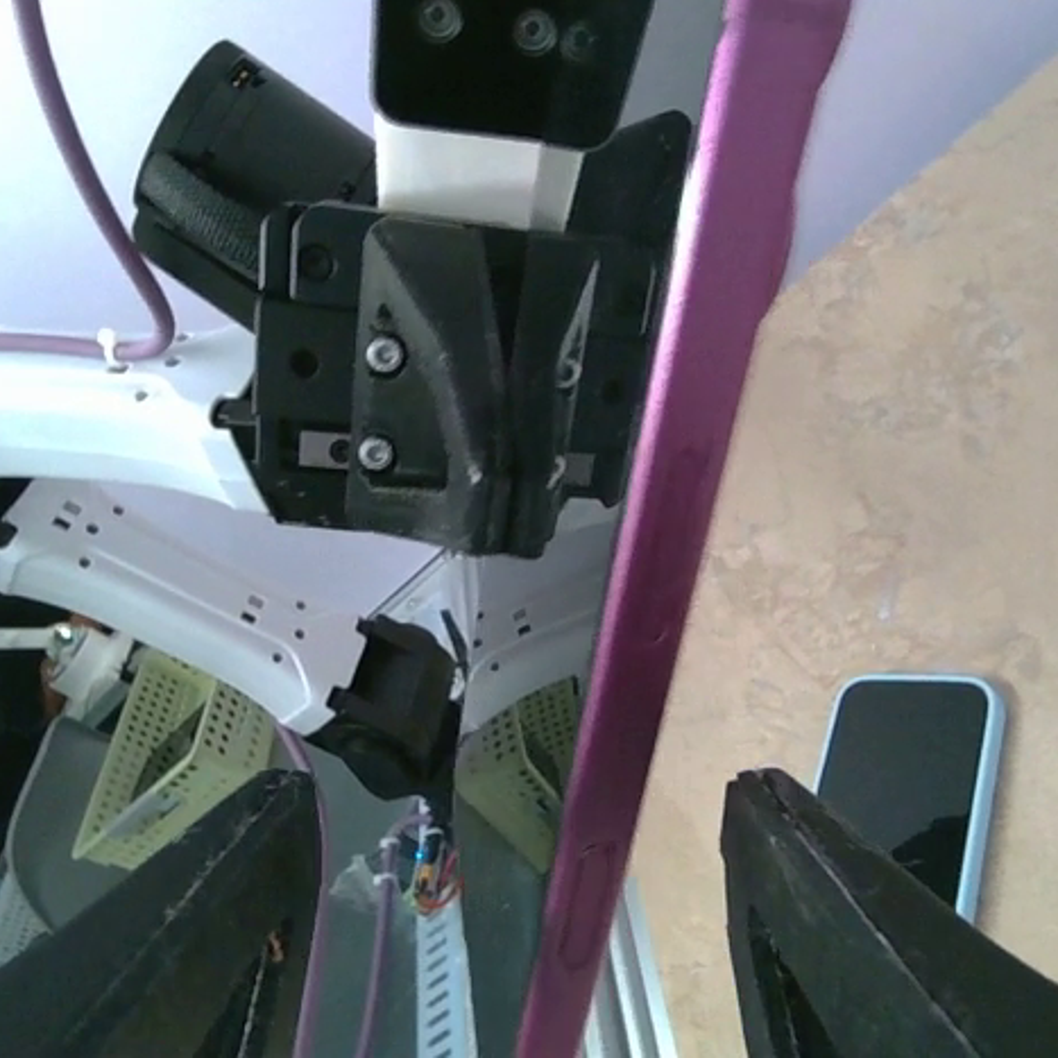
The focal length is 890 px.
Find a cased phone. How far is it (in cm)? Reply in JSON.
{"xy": [914, 741], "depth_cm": 38.4}
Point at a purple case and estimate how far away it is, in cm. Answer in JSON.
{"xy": [782, 32], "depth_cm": 6.0}
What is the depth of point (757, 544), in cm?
55.1
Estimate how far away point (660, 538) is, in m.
0.075
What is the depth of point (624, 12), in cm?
16.5
